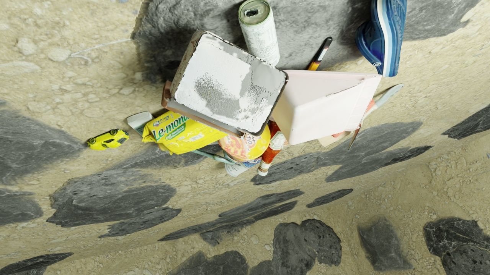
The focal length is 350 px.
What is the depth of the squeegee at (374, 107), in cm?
109.1
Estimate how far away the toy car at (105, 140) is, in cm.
87.5
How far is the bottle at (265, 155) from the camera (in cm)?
111.9
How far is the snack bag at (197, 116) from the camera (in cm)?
87.0
